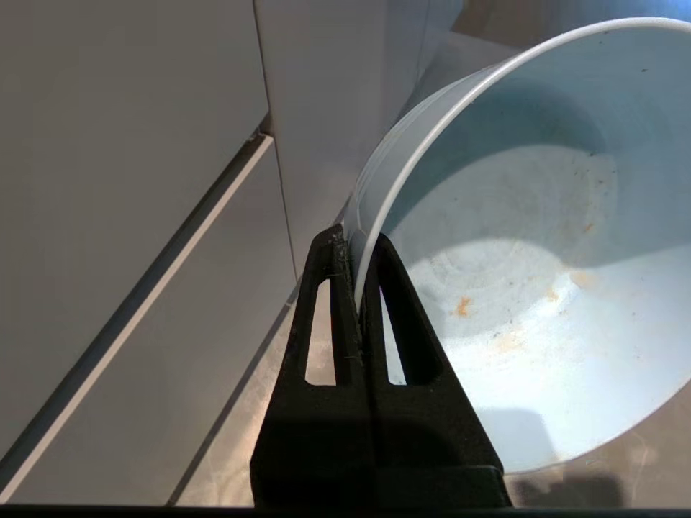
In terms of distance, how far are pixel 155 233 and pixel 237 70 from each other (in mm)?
133

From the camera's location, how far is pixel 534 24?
1175 mm

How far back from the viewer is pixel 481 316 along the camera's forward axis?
0.680ft

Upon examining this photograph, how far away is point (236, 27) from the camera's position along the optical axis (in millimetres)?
316

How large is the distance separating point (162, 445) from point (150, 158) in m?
0.32

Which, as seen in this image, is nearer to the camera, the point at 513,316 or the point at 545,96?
the point at 545,96

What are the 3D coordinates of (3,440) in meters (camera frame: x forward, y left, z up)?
(0.262, 0.204, -0.109)

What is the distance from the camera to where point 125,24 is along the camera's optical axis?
0.23 metres

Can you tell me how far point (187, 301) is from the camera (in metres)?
0.40

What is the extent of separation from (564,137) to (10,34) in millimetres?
221

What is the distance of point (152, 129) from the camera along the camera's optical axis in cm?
27.7

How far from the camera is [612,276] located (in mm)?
202

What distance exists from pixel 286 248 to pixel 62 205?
364 millimetres

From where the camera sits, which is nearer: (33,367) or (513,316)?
(513,316)

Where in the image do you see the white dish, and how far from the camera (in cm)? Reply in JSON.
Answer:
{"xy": [568, 252], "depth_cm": 20.5}

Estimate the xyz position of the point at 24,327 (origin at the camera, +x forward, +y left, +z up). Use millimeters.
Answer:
(245, 177, -38)

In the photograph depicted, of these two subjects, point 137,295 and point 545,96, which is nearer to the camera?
point 545,96

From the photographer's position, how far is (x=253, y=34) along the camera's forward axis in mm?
338
